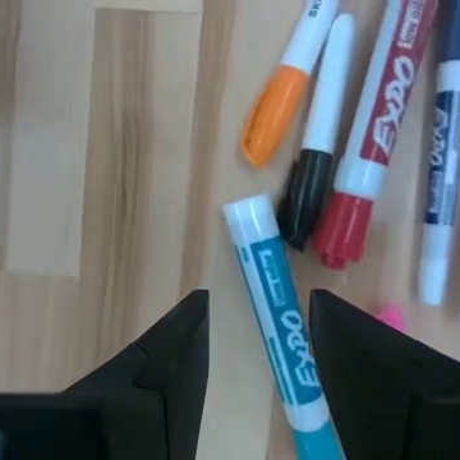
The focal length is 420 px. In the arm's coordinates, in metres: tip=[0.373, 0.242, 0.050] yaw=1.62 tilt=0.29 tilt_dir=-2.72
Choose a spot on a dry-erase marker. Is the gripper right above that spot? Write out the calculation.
Dry-erase marker: pixel (299, 210)
Spot straight below the gripper: (262, 271)
Error right in the image ≈ 0.014 m
Error up in the image ≈ 0.022 m
Image right, in the arm's axes = (cos(yaw), sin(yaw)) = (cos(1.62), sin(1.62)) = (-0.049, 0.999)
Image up, in the arm's axes = (-sin(yaw), cos(yaw)) = (-0.999, -0.049)
Move = error right × image right + error up × image up = 0.014 × (-0.049, 0.999) + 0.022 × (-0.999, -0.049) = (-0.023, 0.013) m
New position = tip + move = (0.373, 0.242) + (-0.023, 0.013) = (0.350, 0.255) m
Distance to move = √((-0.023)² + 0.013²) = 0.026 m
Lined up (within 0.02 m)? 0.026 ≥ 0.02, so no
